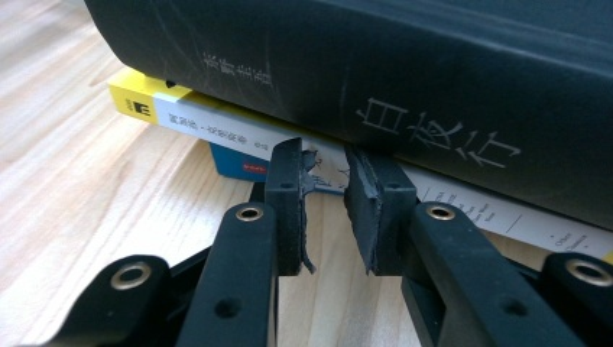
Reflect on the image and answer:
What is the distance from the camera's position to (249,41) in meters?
0.07

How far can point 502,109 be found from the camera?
6.3cm

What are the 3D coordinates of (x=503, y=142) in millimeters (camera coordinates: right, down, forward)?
(43, -7, 68)

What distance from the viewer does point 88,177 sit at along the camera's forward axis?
0.514ft

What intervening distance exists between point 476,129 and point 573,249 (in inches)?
2.14

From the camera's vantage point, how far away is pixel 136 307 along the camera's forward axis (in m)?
0.05

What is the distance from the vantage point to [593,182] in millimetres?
67

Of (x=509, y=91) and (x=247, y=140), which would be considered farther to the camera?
(x=247, y=140)

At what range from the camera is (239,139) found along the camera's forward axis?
0.12 m

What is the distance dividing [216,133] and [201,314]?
0.268ft

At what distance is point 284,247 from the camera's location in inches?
3.15

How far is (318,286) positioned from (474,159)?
8.1 centimetres

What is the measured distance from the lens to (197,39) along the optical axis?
79 millimetres

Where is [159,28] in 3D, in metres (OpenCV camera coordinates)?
(-0.038, -0.038, 0.081)

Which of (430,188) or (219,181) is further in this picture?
(219,181)

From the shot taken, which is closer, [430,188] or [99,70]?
[430,188]

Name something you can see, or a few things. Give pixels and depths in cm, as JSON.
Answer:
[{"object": "white book", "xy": [239, 130], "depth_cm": 11.5}]
